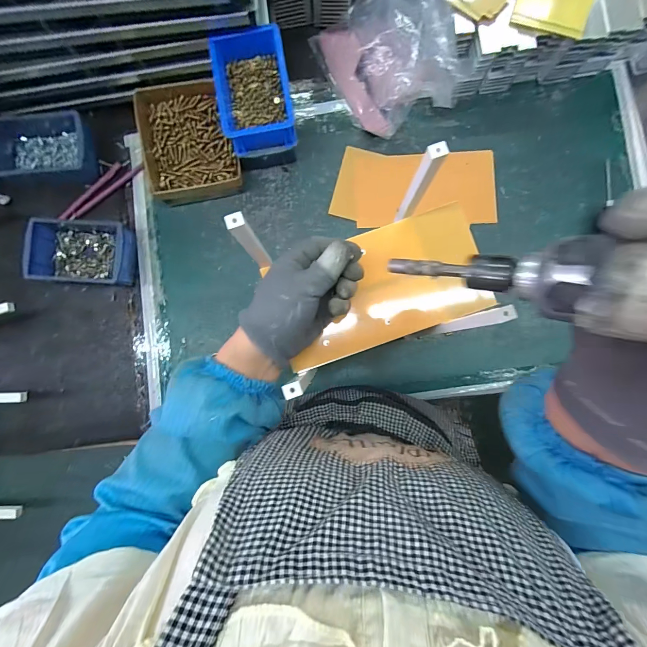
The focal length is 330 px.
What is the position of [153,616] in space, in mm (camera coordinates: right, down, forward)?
(-85, 146, 163)

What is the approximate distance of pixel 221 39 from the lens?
462 mm

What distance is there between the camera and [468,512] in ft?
0.675

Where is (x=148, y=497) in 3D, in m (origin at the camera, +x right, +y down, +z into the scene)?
(-0.142, 0.141, 0.264)

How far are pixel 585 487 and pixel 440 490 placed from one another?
0.262 ft

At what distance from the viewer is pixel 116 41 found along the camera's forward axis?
47.2 cm

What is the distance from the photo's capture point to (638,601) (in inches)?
7.37

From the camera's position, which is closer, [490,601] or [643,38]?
[490,601]

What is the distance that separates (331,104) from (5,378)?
27.90 inches

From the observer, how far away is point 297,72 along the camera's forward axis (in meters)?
0.556

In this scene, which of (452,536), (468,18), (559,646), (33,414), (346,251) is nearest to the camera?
(559,646)

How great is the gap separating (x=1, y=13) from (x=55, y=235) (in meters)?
0.281

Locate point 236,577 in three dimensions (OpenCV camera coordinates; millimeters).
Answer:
(-43, 126, 162)

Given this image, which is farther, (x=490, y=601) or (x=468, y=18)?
(x=468, y=18)

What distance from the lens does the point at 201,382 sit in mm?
261

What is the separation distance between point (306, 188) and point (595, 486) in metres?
0.510

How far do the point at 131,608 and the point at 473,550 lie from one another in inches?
7.24

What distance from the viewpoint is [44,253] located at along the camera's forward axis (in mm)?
520

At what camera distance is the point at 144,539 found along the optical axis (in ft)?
0.837

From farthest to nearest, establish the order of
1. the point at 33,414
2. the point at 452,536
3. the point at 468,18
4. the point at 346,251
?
the point at 33,414 → the point at 468,18 → the point at 346,251 → the point at 452,536

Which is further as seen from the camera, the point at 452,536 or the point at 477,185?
the point at 477,185

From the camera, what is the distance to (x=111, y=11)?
16.94 inches

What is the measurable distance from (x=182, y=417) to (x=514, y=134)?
64.9cm
